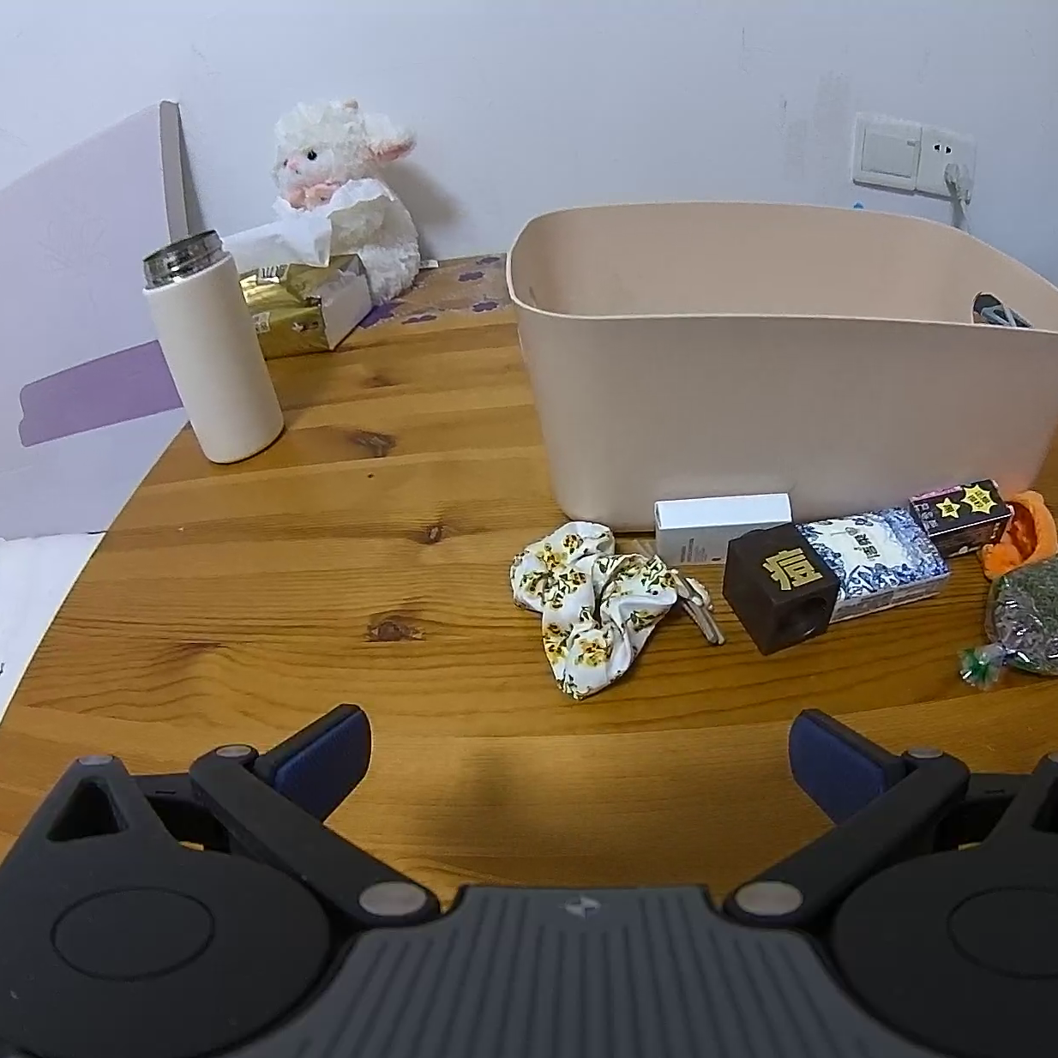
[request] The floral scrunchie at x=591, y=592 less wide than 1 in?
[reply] no
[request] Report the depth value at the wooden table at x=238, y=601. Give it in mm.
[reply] approximately 292 mm
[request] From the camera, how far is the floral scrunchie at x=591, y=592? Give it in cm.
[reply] approximately 24.8 cm
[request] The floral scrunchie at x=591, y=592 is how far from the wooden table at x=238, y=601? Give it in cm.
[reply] approximately 18.4 cm
